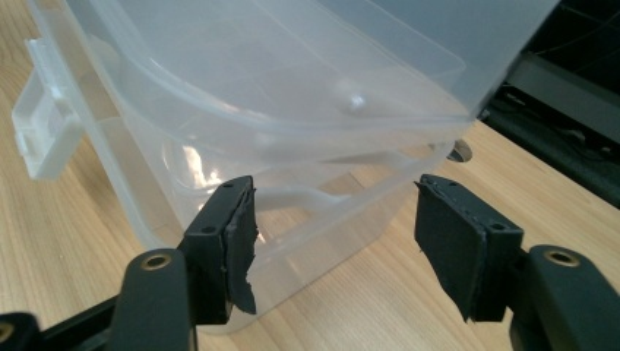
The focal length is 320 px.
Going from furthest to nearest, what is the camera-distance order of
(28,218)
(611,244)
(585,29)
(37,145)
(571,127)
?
(571,127), (585,29), (611,244), (28,218), (37,145)

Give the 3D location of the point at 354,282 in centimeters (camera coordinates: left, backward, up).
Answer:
(-3.3, -22.8, -7.7)

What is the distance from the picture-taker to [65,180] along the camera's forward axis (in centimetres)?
23.9

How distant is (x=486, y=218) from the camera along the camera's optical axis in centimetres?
7.3

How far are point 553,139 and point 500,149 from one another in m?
1.662

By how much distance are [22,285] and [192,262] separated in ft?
0.633

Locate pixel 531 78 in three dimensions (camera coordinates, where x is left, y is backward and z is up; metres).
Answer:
(-0.967, -1.373, 0.424)

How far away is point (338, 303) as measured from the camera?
216 millimetres

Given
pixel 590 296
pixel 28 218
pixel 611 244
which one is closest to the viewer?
pixel 590 296

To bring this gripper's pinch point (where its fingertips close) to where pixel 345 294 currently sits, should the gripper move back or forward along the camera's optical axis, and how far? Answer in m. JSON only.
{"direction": "forward", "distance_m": 0.109}

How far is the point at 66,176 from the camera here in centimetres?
24.2

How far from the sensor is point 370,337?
20.6 cm

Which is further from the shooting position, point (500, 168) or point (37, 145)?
point (500, 168)

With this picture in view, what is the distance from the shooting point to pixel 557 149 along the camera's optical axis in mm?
1597

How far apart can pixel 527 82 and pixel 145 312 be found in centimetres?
172.3

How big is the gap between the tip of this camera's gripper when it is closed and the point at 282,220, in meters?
0.145

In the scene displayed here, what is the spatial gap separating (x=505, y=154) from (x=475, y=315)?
1.177 ft

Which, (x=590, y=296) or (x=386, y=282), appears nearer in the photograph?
(x=590, y=296)

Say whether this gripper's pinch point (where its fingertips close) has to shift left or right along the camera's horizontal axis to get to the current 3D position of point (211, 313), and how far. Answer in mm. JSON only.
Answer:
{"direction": "left", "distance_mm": 31}

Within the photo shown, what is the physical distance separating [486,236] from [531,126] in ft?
6.635

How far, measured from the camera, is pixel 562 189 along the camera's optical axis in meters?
0.346

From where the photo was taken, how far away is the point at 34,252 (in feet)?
0.660

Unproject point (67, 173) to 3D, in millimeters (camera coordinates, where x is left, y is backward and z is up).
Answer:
(186, -244, 2)

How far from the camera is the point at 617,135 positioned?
125.4 cm

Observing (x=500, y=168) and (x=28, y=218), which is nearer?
(x=28, y=218)

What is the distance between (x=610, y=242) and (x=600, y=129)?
135.0 centimetres

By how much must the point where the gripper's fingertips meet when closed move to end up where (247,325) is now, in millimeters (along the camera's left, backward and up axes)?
(47, -85, -87)
